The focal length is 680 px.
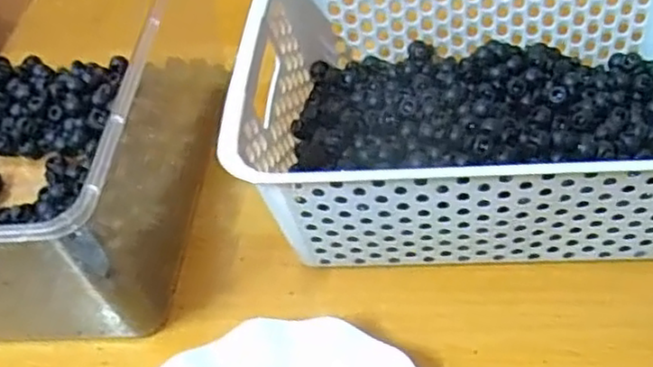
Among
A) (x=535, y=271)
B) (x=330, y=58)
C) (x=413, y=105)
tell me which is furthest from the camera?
(x=330, y=58)

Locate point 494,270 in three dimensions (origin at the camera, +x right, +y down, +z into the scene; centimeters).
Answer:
(11.0, 5.7, 43.1)

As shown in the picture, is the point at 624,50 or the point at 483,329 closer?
the point at 483,329

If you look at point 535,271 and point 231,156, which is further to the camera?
point 535,271

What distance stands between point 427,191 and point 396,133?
9.9 centimetres

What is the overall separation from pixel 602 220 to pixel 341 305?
6.85 inches

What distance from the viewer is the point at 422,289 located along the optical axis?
17.36 inches

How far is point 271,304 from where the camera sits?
1.468 ft

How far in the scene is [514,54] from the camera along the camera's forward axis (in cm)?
49.0

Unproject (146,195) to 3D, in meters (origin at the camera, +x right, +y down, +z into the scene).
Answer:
(-0.115, 0.009, 0.465)

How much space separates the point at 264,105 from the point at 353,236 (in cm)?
10.4

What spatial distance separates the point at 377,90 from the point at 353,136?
5.0 centimetres

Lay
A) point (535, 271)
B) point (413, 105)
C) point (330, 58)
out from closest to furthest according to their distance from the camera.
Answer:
1. point (535, 271)
2. point (413, 105)
3. point (330, 58)

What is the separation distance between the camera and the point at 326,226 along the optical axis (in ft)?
1.34

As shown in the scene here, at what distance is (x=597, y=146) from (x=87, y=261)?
0.32 m

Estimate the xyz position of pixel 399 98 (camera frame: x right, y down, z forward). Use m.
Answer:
(0.052, -0.059, 0.480)

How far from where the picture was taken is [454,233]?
0.40m

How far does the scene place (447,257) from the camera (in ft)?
1.42

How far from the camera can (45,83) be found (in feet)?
1.93

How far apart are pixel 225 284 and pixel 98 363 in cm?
8.9

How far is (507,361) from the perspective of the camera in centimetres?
39.2

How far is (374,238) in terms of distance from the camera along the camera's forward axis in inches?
16.24
